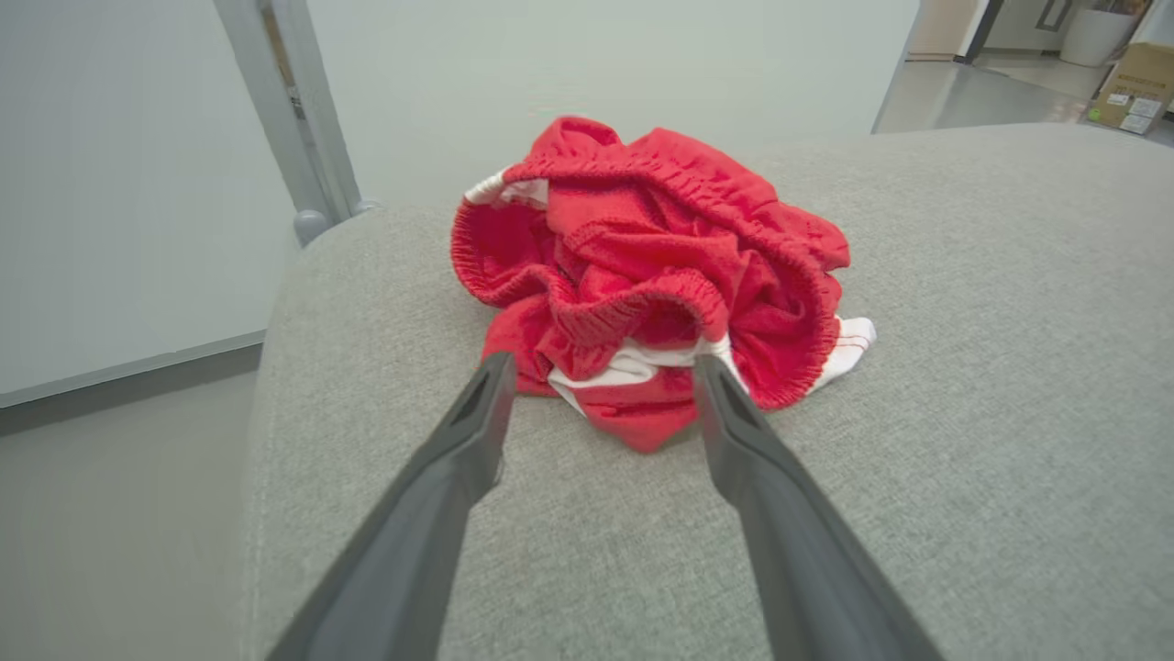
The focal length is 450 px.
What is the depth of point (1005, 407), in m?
0.181
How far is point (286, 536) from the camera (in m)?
0.170
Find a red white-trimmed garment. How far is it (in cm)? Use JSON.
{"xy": [646, 263], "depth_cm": 16.5}
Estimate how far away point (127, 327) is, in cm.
55.0
